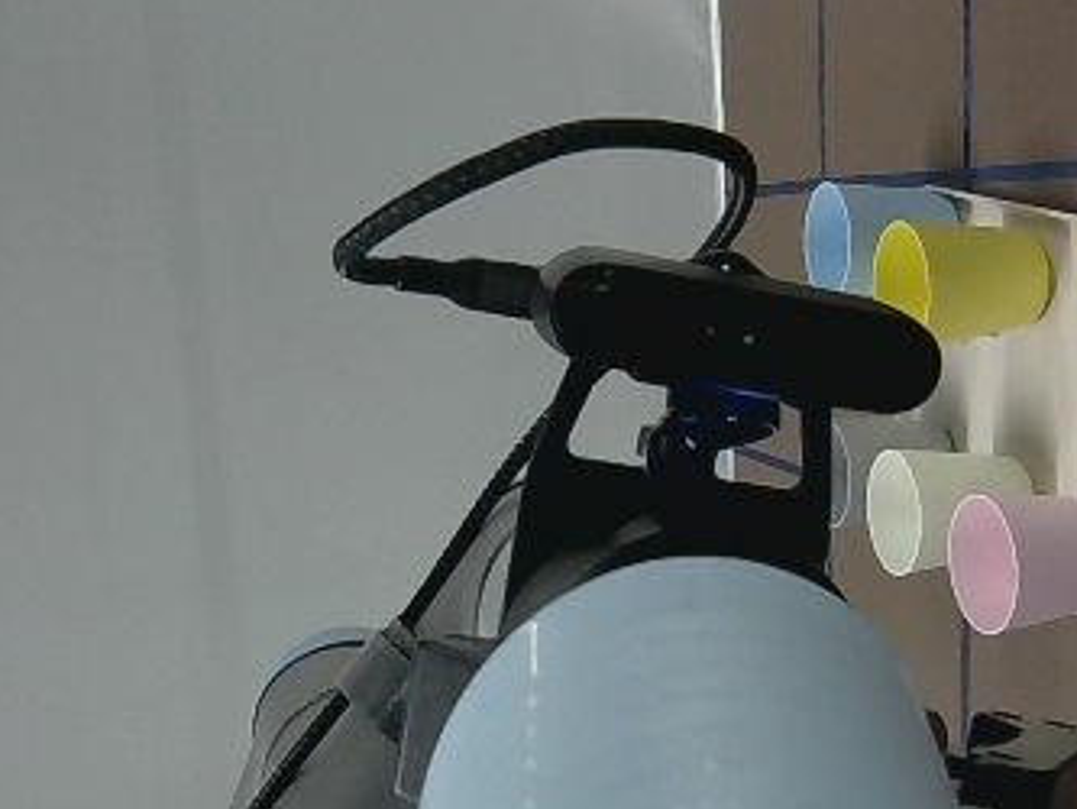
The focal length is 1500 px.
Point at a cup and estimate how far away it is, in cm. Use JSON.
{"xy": [1036, 561], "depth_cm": 78.9}
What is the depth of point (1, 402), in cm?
203.7
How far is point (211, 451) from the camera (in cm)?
211.0
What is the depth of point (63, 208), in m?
2.000
